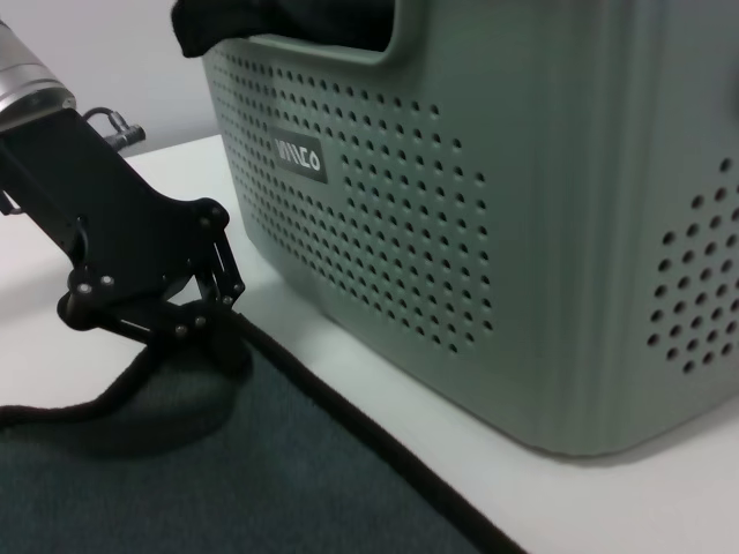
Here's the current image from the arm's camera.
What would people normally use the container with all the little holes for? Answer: Storing or carrying household items
How much is the distance from the storage box @ (485,231) to the surface at (303,20) in centimetres? Answer: Somewhere around 12.9 centimetres.
Find the depth of the storage box @ (485,231). I need it in centimetres. Answer: Roughly 29.0 centimetres.
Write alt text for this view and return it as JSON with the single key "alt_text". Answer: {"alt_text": "A black robot gripper holds a dark cloth beside a perforated green plastic basket on a white surface."}
Need depth of the surface at (434,238) from the camera. I need it in centimetres. Answer: The camera is 31.5 centimetres from the surface at (434,238).
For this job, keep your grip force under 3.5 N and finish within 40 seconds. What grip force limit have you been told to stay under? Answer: The grip force has to stay under 3.5 N.
At what distance from the camera does the surface at (135,186) appear in centimetres? Answer: I'd say 35.5 centimetres.
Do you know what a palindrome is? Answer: A palindrome is a word or phrase that reads the same forwards and backwards, such as "level".
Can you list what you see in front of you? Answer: I see a green plastic basket with small holes, a dark cloth with a black edge, some black material at the top of the basket, a black gripper and a white surface.
